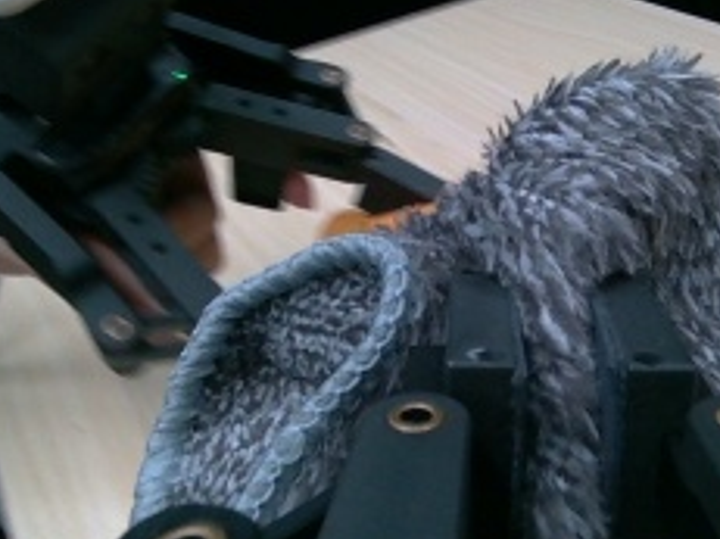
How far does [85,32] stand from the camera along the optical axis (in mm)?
171

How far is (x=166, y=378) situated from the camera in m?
0.325

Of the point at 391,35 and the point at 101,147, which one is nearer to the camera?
the point at 101,147

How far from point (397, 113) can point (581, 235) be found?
0.429m

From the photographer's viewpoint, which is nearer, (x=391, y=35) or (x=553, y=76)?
(x=553, y=76)

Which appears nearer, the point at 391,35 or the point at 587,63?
the point at 587,63

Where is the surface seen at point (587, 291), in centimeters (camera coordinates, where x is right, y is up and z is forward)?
(3.0, -0.3, 8.5)

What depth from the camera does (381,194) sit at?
204mm

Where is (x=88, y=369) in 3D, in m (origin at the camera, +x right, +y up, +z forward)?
(-0.123, -0.046, 0.339)

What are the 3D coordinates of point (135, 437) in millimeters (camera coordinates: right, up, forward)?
(-91, -70, 301)

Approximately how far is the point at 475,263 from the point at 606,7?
62.6cm

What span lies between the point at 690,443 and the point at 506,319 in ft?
0.082

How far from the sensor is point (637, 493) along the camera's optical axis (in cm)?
7.2

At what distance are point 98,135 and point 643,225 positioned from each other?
0.480ft

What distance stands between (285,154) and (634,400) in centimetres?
15.5

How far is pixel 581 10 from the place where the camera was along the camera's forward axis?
62.2cm

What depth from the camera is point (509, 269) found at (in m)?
0.087

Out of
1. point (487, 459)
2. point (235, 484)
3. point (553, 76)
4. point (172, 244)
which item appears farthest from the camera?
point (553, 76)

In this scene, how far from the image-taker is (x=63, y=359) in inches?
13.66

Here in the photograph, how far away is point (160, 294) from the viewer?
0.178 m

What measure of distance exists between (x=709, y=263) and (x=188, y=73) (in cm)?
15.6

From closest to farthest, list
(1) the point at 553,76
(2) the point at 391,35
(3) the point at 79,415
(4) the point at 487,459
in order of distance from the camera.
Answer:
(4) the point at 487,459
(3) the point at 79,415
(1) the point at 553,76
(2) the point at 391,35

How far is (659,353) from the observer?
7.0 centimetres
